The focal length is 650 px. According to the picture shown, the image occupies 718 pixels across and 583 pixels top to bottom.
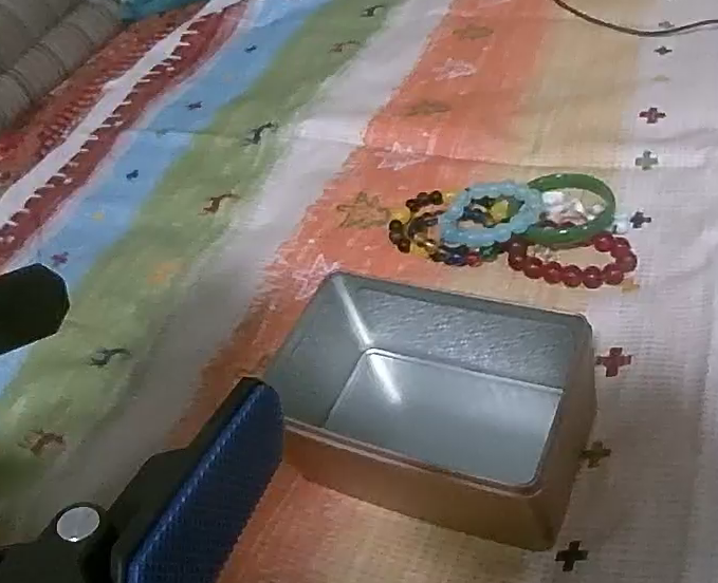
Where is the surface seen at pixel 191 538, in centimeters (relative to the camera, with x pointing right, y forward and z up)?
(-2.6, 9.0, -3.6)

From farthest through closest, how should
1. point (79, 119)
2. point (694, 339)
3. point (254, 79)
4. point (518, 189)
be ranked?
point (79, 119), point (254, 79), point (518, 189), point (694, 339)

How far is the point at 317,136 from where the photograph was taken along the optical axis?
54.2 cm

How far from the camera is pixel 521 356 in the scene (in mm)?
313

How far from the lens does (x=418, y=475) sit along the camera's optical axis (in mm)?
259

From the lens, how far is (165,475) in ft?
0.306

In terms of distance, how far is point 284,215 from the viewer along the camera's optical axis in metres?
0.483

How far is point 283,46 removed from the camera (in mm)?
686

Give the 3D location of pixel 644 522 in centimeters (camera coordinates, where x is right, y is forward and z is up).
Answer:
(12.2, 26.2, -10.9)

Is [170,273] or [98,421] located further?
[170,273]

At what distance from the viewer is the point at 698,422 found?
0.932ft

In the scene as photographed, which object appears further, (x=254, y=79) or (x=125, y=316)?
(x=254, y=79)

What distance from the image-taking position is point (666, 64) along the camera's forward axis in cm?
48.8

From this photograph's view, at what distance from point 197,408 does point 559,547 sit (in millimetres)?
218

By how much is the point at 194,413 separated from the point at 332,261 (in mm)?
137

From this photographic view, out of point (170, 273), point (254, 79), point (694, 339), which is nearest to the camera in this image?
point (694, 339)

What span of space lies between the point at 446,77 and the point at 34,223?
425mm

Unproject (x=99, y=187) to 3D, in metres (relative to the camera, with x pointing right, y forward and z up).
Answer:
(-0.259, 0.597, 0.091)

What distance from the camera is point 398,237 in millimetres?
436

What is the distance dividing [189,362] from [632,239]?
291 mm

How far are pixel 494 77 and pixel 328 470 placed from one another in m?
0.382

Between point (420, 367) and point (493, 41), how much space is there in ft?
1.208

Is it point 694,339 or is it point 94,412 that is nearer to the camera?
point 694,339
